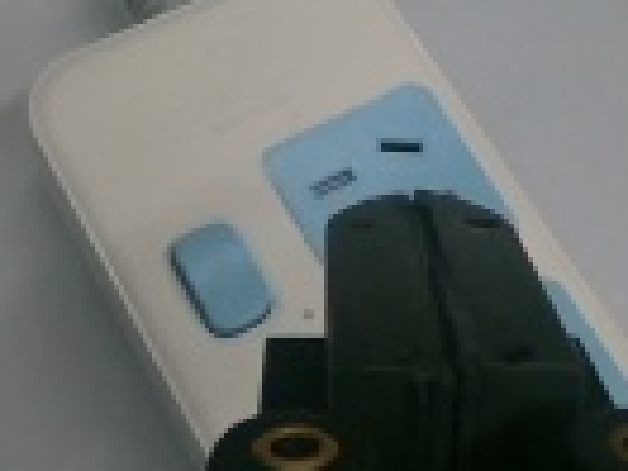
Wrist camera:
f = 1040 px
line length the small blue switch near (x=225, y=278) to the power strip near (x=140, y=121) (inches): 1.3
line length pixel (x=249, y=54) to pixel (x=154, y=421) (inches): 2.7
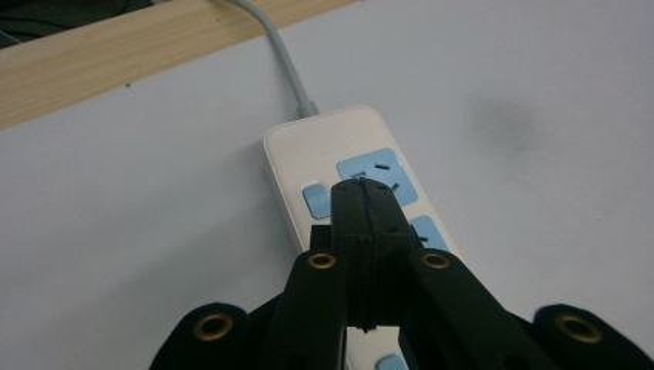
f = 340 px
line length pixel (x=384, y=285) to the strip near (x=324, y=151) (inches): 4.2
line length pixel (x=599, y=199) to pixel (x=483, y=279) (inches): 4.2
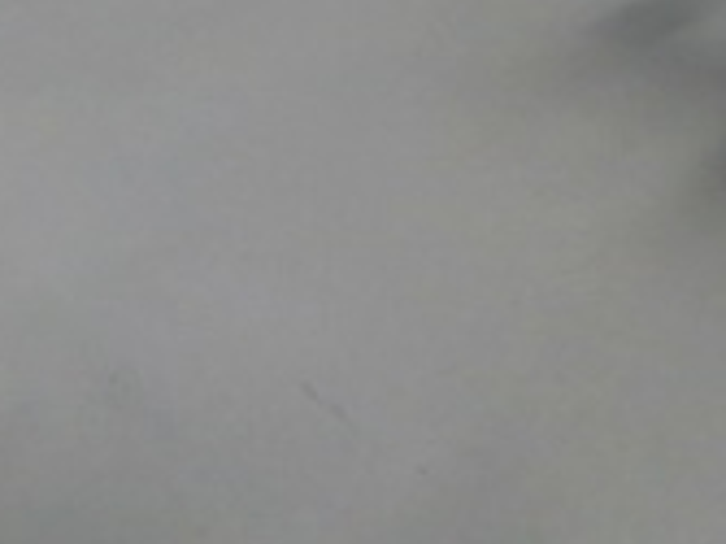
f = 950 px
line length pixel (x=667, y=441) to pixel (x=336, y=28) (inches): 7.2
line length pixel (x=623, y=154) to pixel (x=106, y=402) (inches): 7.8
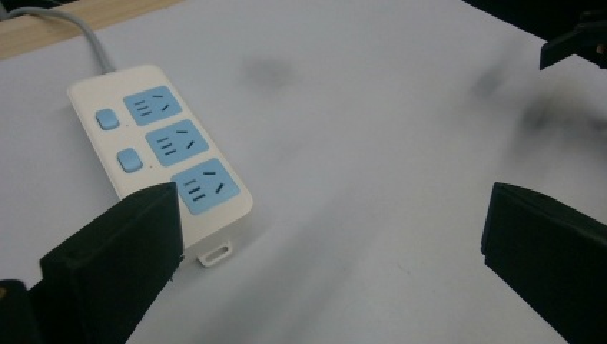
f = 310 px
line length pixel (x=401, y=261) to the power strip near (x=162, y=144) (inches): 7.6
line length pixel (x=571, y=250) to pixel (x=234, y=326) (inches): 7.0
